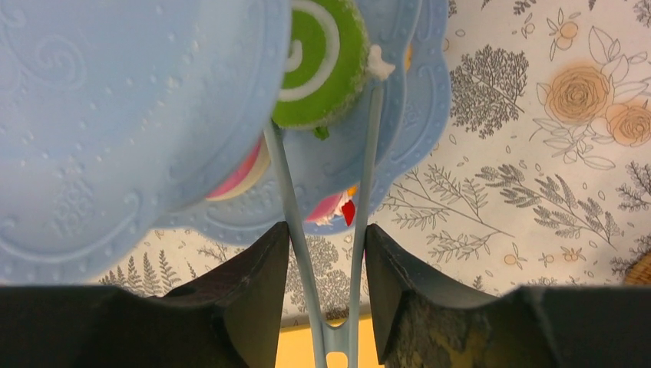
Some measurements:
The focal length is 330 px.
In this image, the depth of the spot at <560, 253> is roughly 24.8 centimeters.
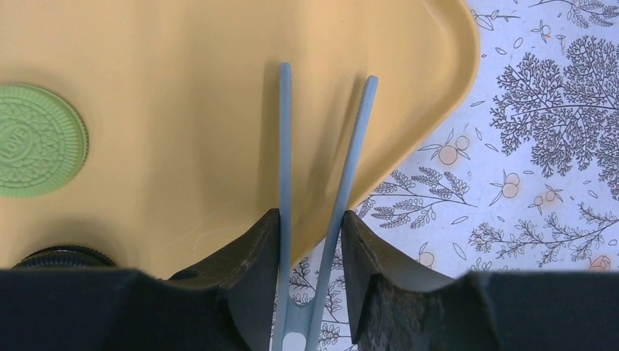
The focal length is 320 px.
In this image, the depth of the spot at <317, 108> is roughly 15.4 centimeters.
